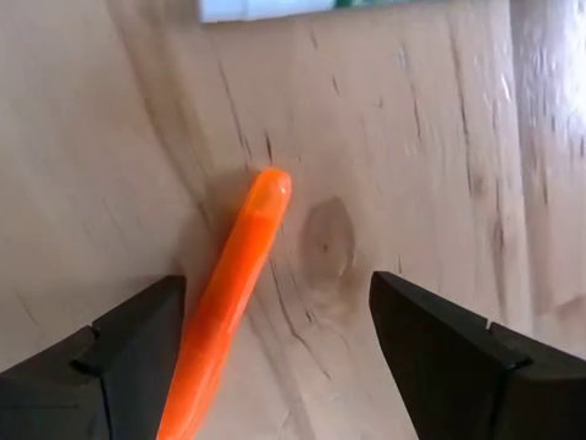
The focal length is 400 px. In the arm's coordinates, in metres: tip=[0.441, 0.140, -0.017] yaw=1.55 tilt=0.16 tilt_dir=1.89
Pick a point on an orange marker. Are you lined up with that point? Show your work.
Orange marker: pixel (226, 293)
Spot straight below the gripper: (280, 289)
Error right in the picture: about -0.017 m
Error up in the picture: about 0.009 m
Picture right, in the arm's axes = (cos(yaw), sin(yaw)) = (cos(1.55), sin(1.55)) = (0.021, 1.000)
Picture up, in the arm's axes = (-sin(yaw), cos(yaw)) = (-1.000, 0.021)
Move = error right * picture right + error up * picture up = -0.017 * (0.021, 1.000) + 0.009 * (-1.000, 0.021) = (-0.009, -0.017) m
Goal = tip + move = (0.441, 0.140) + (-0.009, -0.017) = (0.432, 0.123) m
Distance to move = sqrt((-0.009)^2 + (-0.017)^2) = 0.019 m
Lined up (within 0.02 m)? 0.019 < 0.02, so yes
